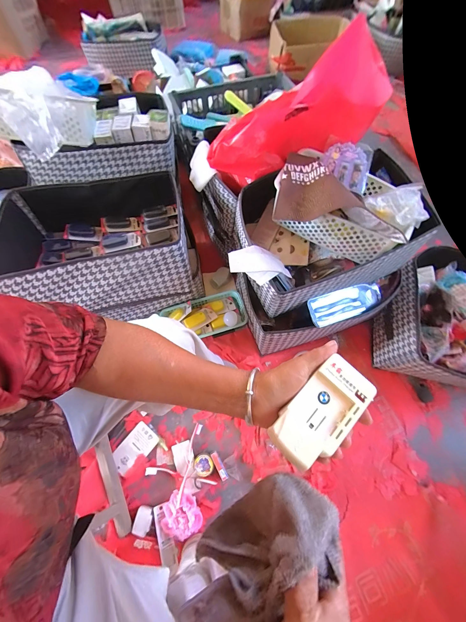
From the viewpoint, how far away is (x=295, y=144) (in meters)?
0.56

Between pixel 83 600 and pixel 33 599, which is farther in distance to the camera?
pixel 83 600

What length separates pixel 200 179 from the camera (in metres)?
0.67

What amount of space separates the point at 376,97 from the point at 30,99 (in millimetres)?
707

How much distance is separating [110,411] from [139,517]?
44.9 cm

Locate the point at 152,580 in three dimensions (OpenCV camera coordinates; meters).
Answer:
(-0.109, 0.364, 0.332)

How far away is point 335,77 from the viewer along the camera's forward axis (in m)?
0.46

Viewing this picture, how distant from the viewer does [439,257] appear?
2.468 feet

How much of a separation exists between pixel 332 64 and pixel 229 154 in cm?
23.1

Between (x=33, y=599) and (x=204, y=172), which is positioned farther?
(x=204, y=172)

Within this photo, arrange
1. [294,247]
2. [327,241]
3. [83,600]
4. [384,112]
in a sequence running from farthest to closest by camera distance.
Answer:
[384,112] > [294,247] > [327,241] > [83,600]

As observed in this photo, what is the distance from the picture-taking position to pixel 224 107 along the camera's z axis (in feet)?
3.49

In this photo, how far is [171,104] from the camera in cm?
97.3

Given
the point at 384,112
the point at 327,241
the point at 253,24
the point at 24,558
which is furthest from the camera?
the point at 253,24

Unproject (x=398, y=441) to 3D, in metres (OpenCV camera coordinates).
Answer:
(0.448, 0.353, 0.667)

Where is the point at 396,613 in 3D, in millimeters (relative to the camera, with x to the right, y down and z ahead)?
(345, 641, 521)

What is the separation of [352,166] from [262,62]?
163.2 cm

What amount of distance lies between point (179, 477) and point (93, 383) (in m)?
0.51

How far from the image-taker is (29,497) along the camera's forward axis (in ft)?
0.62

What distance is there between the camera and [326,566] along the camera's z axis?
0.19 metres

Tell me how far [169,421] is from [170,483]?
0.486 feet

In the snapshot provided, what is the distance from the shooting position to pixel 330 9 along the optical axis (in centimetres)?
157.6

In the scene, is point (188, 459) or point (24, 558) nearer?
point (24, 558)
